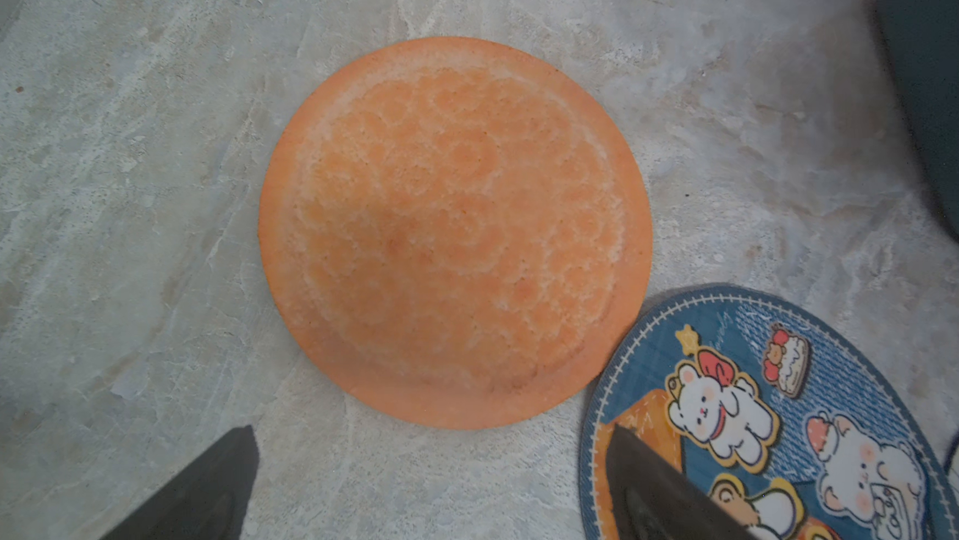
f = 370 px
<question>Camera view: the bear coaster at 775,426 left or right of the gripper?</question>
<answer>right</answer>
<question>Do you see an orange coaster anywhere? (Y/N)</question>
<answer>Y</answer>
